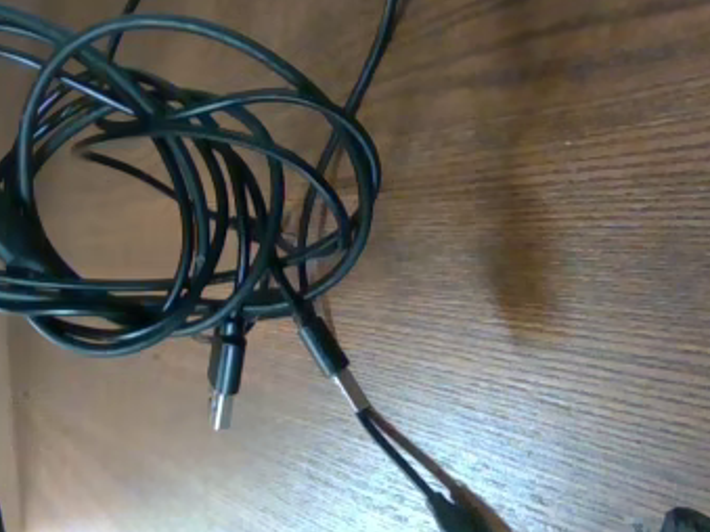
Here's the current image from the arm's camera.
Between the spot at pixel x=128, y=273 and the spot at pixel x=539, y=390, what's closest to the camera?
The spot at pixel x=539, y=390 is the nearer one.

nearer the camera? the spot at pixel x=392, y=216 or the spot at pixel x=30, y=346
The spot at pixel x=392, y=216 is the nearer one.

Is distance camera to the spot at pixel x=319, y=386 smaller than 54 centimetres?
Yes.

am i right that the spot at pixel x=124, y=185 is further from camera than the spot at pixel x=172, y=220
Yes.

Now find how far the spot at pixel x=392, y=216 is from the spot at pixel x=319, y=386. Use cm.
Estimated: 8.1 centimetres.

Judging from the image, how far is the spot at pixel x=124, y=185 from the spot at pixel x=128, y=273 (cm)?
They're about 5.9 centimetres apart.

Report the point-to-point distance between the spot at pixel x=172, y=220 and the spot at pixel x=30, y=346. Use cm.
roughly 42.7 centimetres

